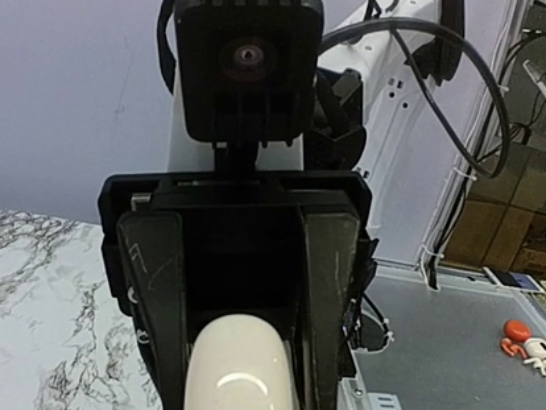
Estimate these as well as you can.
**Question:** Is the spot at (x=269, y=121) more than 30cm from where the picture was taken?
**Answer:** No

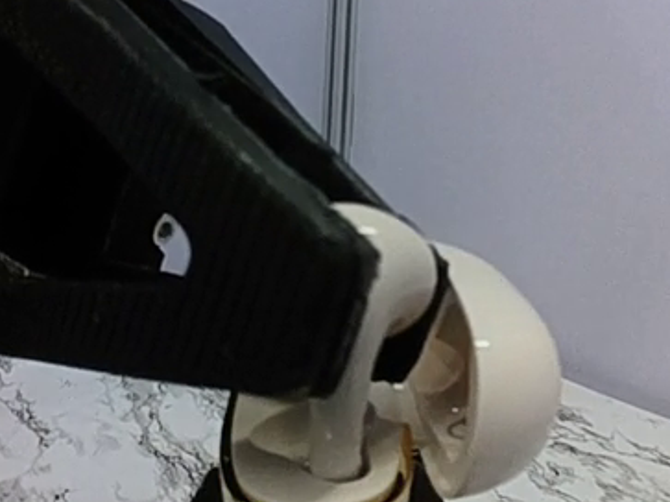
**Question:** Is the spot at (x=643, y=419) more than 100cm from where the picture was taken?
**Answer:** No

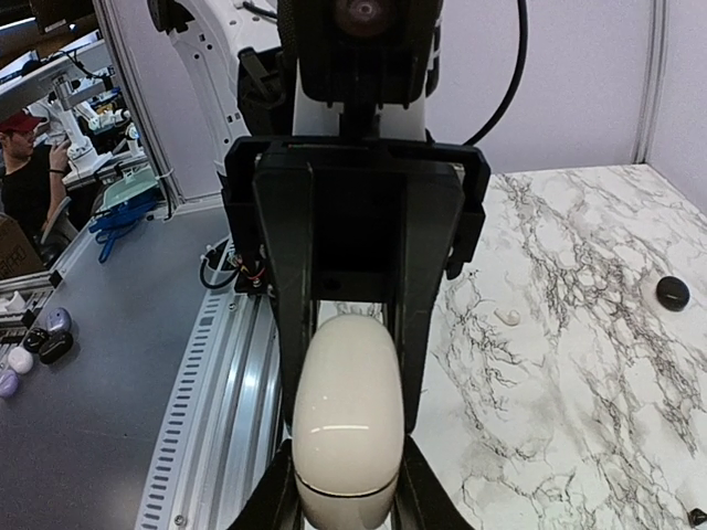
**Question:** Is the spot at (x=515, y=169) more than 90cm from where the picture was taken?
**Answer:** No

